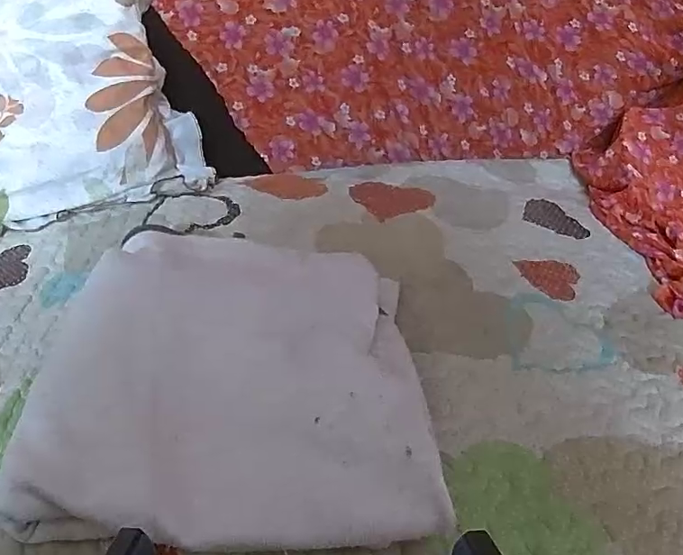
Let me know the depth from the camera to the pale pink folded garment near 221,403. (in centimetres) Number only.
25.2
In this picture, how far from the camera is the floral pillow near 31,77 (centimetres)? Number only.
52.6
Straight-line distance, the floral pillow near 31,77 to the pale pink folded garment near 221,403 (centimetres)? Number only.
49.3
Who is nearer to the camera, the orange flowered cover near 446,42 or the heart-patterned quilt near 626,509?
heart-patterned quilt
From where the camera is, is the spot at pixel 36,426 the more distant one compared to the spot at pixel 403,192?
No
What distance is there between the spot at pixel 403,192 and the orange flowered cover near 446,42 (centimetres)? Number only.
21.4
